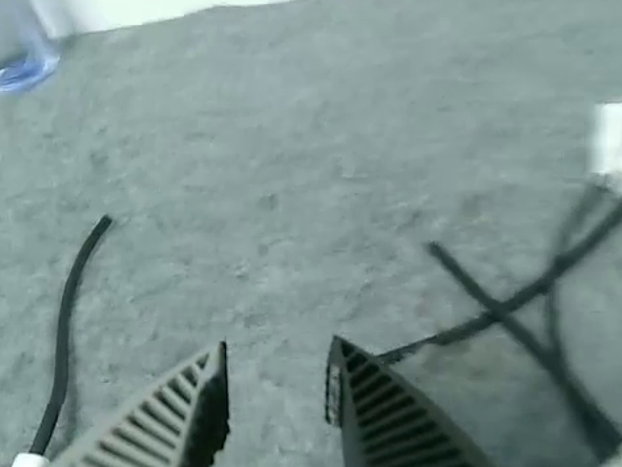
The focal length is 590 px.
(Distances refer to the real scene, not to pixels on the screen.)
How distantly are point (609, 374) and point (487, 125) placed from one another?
5.63 inches

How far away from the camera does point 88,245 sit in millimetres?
285

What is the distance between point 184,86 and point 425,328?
231mm

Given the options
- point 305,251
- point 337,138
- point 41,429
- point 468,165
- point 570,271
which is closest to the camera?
point 41,429

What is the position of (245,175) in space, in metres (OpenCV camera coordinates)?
(-0.034, -0.030, 0.308)

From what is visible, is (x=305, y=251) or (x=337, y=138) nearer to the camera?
(x=305, y=251)

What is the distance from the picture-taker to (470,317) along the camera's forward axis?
23.0 centimetres

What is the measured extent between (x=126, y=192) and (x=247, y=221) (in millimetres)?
75

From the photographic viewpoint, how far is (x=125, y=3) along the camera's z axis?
1.415 ft

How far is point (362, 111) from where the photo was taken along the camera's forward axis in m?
0.330

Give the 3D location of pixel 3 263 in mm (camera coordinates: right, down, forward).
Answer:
(-153, 15, 290)

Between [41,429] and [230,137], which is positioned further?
[230,137]

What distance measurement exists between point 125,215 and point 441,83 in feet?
0.609

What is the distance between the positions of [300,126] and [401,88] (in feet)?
0.202

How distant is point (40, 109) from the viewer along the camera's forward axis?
1.258 feet

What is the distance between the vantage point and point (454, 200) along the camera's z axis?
10.80 inches

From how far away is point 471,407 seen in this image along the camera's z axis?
0.677 ft

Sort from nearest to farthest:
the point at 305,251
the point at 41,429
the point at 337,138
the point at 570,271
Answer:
the point at 41,429 < the point at 570,271 < the point at 305,251 < the point at 337,138

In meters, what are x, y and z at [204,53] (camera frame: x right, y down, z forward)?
(-0.071, -0.120, 0.398)

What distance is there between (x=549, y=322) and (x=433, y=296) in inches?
1.70

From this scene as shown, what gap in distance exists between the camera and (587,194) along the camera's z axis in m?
0.266

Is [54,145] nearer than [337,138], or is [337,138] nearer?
[337,138]

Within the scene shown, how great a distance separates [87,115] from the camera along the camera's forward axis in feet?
1.213
